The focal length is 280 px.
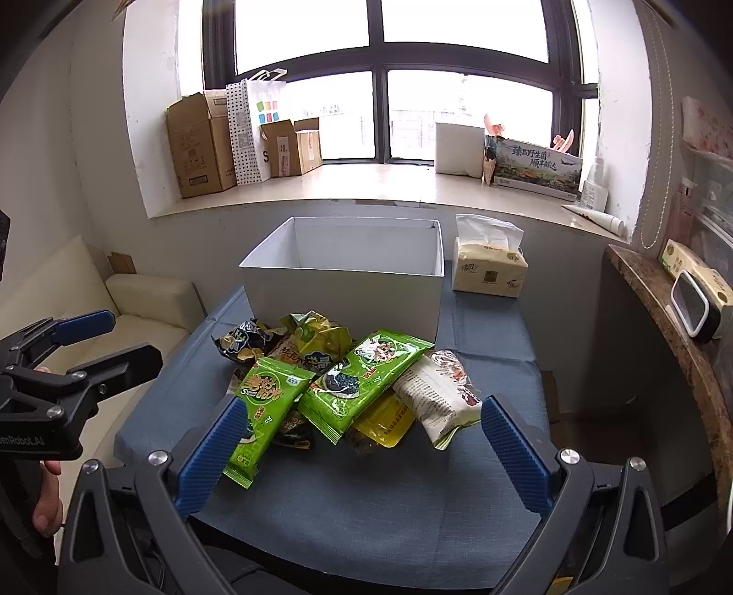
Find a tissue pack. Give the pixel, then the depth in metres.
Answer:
(490, 265), 0.456 metres

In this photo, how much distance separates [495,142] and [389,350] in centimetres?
74.8

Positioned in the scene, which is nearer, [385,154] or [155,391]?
[155,391]

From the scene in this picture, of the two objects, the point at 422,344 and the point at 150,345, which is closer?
the point at 150,345

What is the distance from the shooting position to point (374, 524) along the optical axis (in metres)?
0.218

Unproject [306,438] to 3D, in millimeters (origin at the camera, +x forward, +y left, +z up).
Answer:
(286, 60, -133)

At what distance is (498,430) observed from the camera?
9.2 centimetres

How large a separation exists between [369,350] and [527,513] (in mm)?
261

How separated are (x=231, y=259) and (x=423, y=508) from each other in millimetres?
791

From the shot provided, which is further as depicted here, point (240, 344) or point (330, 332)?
point (240, 344)

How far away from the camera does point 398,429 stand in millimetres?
277

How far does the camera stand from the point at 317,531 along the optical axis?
0.213m

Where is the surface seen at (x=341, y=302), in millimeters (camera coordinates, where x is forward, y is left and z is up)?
(381, 28, 19)

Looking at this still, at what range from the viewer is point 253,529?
0.689 ft

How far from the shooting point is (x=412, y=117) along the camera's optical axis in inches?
34.60

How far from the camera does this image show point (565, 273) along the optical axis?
539mm

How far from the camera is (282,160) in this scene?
85.2cm

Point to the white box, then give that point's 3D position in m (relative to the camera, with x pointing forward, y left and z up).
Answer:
[344, 288], at (0.363, 0.022, 0.037)

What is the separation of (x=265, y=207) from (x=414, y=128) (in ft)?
2.280
